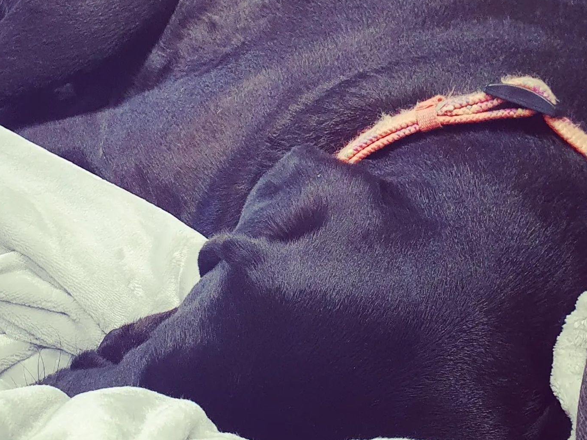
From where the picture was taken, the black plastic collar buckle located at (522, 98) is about 51.3 centimeters away.
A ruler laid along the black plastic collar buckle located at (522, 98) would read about 3.7 centimeters.
